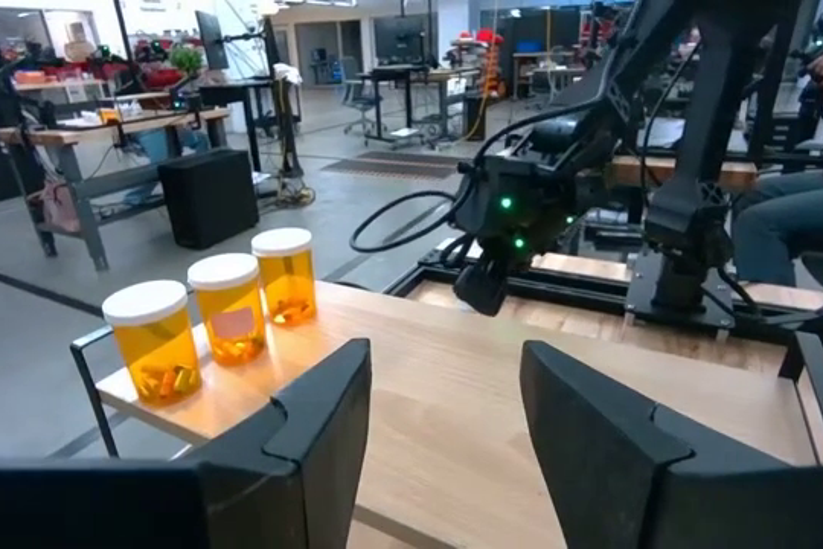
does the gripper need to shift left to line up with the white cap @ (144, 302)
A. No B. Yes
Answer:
B. Yes
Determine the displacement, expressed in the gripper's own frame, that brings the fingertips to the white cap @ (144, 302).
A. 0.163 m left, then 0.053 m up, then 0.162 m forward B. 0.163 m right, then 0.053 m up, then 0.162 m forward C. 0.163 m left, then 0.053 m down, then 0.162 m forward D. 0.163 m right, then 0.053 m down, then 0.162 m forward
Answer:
C. 0.163 m left, then 0.053 m down, then 0.162 m forward
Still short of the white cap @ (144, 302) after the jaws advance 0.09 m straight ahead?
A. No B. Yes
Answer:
B. Yes
